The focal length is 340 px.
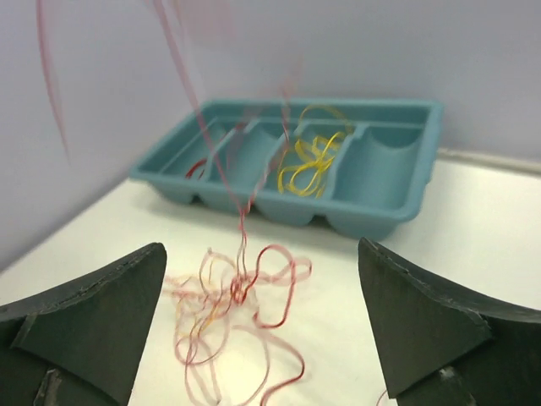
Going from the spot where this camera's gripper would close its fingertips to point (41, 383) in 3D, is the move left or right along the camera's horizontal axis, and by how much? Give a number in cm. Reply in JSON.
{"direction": "left", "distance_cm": 4.4}

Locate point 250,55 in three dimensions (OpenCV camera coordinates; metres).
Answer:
(-0.049, -0.343, 0.760)

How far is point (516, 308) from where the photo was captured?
7.5 centimetres

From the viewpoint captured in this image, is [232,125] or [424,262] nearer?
[424,262]

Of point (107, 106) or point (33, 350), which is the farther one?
point (107, 106)

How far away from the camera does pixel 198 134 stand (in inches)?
29.55

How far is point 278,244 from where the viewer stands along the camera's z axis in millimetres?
531

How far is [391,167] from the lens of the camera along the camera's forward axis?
0.602 metres

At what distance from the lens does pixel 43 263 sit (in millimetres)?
621

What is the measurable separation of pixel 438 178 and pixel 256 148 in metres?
0.359

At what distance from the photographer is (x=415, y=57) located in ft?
1.801

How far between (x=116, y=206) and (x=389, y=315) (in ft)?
2.316

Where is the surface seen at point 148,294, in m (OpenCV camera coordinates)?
(-0.047, 0.034, 0.127)

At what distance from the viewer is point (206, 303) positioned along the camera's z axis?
1.562 ft

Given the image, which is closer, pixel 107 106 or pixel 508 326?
pixel 508 326

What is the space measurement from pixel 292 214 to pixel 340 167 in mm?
105

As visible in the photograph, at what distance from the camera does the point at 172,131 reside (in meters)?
0.710

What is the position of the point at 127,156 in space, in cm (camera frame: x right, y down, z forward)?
(-34.5, -11.5, 79.0)

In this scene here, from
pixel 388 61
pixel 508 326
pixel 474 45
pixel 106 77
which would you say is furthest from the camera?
pixel 106 77

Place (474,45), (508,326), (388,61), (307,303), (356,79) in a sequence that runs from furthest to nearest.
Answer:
(356,79)
(388,61)
(474,45)
(307,303)
(508,326)

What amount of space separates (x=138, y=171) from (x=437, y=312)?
0.617 meters

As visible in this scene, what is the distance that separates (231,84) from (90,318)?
2.794 ft

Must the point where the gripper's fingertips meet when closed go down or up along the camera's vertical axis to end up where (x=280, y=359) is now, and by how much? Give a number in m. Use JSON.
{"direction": "down", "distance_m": 0.163}

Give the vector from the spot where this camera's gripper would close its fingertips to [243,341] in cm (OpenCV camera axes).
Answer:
(-3.1, 15.2, 27.2)

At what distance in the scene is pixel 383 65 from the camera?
59.2cm

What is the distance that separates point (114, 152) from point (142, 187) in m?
0.110

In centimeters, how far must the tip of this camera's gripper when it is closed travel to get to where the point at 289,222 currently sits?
39.8
